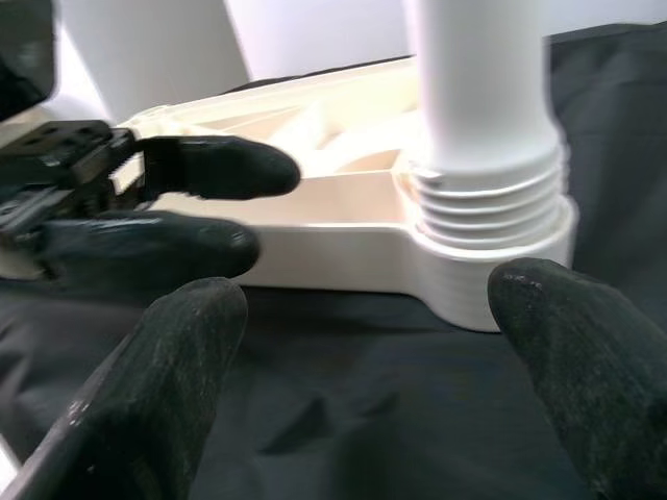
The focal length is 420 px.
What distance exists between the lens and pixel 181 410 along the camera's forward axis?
0.067 meters

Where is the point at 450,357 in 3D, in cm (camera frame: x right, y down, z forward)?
(5.0, 4.8, 17.9)

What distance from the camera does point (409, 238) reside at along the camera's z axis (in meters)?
0.197

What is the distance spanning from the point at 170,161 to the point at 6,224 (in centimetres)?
7.3

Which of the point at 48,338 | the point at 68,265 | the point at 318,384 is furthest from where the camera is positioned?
the point at 48,338

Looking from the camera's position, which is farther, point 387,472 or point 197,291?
point 387,472

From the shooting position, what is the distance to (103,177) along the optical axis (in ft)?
0.534

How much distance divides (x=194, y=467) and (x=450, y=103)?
0.448 ft

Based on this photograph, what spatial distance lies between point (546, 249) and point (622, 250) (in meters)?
0.075

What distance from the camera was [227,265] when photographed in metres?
0.133

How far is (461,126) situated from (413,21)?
0.131 ft

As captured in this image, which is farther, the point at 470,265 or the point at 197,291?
the point at 470,265

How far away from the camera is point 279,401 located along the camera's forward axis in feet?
0.590

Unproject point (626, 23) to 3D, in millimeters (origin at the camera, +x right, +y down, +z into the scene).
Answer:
(352, -266, 500)

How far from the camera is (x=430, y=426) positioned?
15.4 centimetres

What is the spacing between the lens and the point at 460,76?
145 mm

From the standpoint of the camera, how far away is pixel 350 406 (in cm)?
17.0

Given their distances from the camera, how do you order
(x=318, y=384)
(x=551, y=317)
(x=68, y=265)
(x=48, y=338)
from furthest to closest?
(x=48, y=338)
(x=318, y=384)
(x=68, y=265)
(x=551, y=317)

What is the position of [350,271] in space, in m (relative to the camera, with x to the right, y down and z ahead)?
(0.009, 0.014, 0.222)

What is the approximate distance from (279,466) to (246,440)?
0.020 meters

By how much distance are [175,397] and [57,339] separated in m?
0.257

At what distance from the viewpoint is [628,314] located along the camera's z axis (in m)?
0.066
